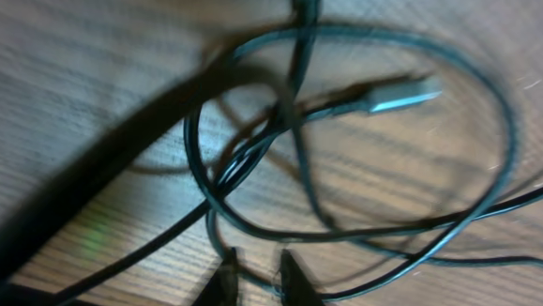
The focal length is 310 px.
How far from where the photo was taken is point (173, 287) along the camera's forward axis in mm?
182

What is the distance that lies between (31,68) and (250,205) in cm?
10.4

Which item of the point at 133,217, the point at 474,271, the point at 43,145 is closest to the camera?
the point at 43,145

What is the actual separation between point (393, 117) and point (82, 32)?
0.399ft

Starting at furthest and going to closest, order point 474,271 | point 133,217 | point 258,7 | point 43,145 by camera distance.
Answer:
point 474,271
point 133,217
point 43,145
point 258,7

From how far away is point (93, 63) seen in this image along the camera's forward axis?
106 millimetres

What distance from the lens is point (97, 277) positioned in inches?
6.76

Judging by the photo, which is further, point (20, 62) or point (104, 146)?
point (104, 146)

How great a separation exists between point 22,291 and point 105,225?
0.075m

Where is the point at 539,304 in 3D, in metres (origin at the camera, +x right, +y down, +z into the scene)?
(0.198, 0.112, 0.229)

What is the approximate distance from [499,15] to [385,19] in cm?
4.1

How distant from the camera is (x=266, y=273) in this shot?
0.182 meters

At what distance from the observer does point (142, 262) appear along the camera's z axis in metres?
0.167

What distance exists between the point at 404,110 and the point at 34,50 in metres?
0.141

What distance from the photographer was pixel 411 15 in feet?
0.352

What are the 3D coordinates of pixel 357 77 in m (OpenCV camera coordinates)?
(0.033, -0.029, 0.118)

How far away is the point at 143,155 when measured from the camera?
0.424 feet

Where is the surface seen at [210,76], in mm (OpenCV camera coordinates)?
(-23, -28, 113)

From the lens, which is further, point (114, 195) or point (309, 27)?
point (114, 195)

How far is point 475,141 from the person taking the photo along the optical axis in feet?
0.459

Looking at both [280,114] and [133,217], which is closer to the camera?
[280,114]

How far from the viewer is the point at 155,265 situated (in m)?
0.170

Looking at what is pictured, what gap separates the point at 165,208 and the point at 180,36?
83 mm
